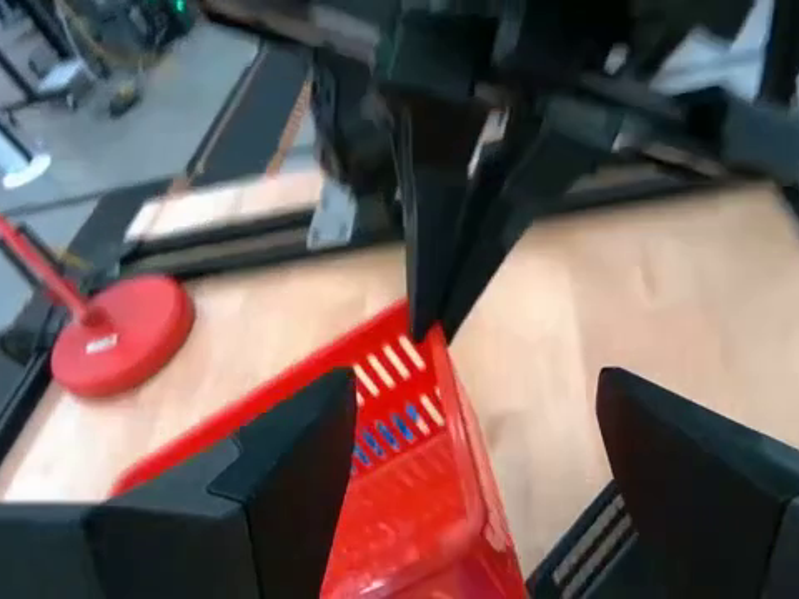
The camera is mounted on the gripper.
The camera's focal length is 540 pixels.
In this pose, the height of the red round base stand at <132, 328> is 3.1 centimeters.
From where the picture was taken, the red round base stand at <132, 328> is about 53.2 centimeters away.
